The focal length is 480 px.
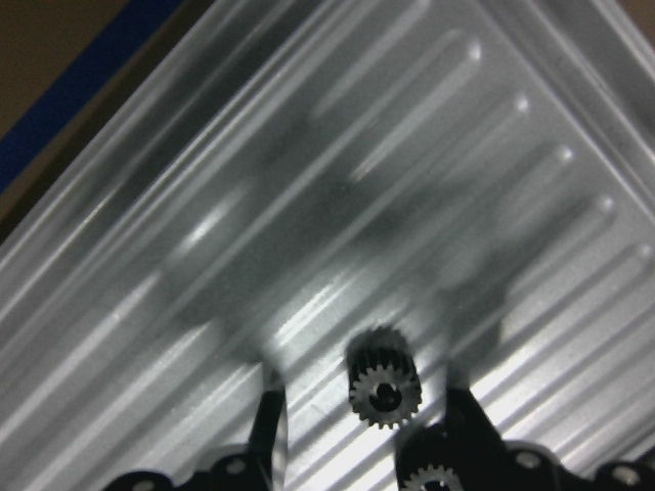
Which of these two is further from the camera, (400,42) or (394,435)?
(394,435)

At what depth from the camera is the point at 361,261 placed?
0.467 feet

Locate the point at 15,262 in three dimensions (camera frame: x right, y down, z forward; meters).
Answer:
(-0.094, 0.005, 0.142)

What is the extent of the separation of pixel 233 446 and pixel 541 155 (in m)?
0.132

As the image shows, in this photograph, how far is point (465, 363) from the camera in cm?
15.0

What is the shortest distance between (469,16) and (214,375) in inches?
5.06

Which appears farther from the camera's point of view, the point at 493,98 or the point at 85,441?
the point at 85,441

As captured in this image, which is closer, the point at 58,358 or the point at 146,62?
the point at 146,62

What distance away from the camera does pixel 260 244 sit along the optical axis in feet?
0.464

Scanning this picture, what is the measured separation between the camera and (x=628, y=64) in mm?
124

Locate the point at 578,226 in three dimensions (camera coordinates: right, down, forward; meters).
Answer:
(0.073, -0.006, 0.139)

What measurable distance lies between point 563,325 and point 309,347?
0.079m

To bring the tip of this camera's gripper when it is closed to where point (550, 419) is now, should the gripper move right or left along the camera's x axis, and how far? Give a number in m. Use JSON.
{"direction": "right", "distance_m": 0.059}

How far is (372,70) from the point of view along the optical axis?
0.427ft

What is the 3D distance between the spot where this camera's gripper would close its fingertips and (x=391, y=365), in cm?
3.1

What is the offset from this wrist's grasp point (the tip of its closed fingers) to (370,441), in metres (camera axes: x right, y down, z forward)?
(0.002, 0.007, -0.004)

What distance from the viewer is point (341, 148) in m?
0.135

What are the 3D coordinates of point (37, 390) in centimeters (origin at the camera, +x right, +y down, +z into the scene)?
(-9.4, 4.7, 15.2)

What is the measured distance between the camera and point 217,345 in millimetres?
149

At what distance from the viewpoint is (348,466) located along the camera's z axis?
158mm

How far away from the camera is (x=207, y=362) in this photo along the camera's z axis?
15.0 centimetres

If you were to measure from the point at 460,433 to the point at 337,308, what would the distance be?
0.050 m

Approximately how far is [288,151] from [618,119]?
0.304 feet

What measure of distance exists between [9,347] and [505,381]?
6.16 inches

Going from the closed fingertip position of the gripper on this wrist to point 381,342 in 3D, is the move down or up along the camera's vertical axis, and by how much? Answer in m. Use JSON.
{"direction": "up", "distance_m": 0.028}
